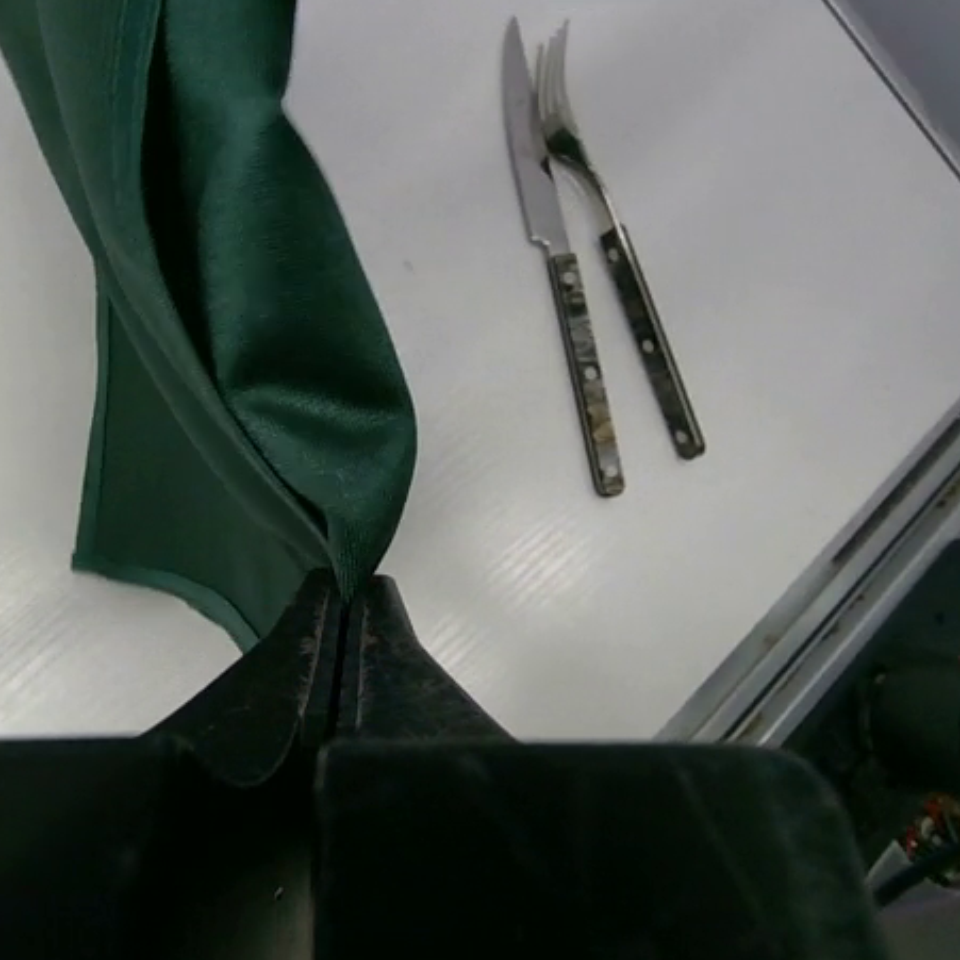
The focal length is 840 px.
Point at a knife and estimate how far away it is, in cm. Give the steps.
Position in the image: (541, 209)
Edges: (504, 57), (614, 494)
Size in pixels = sqrt((614 - 504)**2 + (494 - 57)**2) = 451 px
Real size ~ 21.6 cm
Distance = focal length * real size / size in pixels = 840 * 21.6 / 451 = 40.2 cm
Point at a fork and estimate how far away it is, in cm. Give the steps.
Position in the image: (556, 113)
Edges: (544, 47), (679, 457)
Size in pixels = sqrt((679 - 544)**2 + (457 - 47)**2) = 432 px
Real size ~ 21.0 cm
Distance = focal length * real size / size in pixels = 840 * 21.0 / 432 = 40.8 cm
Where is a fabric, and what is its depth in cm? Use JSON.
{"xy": [254, 433], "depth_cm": 14.3}
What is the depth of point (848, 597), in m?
0.418
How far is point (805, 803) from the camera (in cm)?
3.2
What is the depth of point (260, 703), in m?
0.086
